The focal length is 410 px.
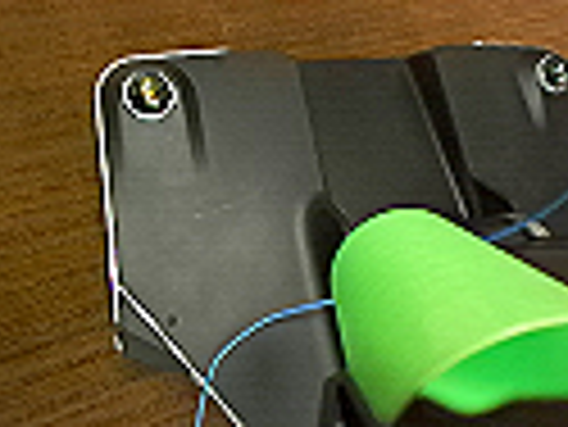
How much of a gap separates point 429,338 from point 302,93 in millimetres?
400

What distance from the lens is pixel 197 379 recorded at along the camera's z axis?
373mm

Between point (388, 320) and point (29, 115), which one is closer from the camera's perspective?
point (388, 320)

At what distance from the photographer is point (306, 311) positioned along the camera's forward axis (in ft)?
1.328

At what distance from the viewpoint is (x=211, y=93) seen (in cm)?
44.8

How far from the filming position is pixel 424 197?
52.5cm

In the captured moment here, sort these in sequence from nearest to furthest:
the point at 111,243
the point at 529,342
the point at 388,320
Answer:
the point at 388,320, the point at 529,342, the point at 111,243

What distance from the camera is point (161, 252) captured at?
0.399m

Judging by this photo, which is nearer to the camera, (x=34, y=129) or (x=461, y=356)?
(x=461, y=356)

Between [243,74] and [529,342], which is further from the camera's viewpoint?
[243,74]

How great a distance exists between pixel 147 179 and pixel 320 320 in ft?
0.727

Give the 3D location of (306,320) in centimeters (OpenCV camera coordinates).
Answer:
(2.2, 10.5, 40.3)

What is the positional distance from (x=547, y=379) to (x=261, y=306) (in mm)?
276

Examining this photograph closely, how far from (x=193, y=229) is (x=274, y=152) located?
121 millimetres

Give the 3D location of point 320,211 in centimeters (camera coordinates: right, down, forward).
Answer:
(3.9, -0.2, 43.8)

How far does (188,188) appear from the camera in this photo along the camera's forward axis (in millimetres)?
419

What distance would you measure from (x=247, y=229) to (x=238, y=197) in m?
0.035

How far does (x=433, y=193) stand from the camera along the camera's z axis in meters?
0.530

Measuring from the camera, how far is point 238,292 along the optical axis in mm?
401

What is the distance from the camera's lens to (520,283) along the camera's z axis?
0.120 meters

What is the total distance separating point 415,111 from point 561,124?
8.00 inches

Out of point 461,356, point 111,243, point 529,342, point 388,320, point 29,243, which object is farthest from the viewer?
point 29,243

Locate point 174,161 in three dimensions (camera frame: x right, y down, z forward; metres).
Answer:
(-0.112, -0.054, 0.423)
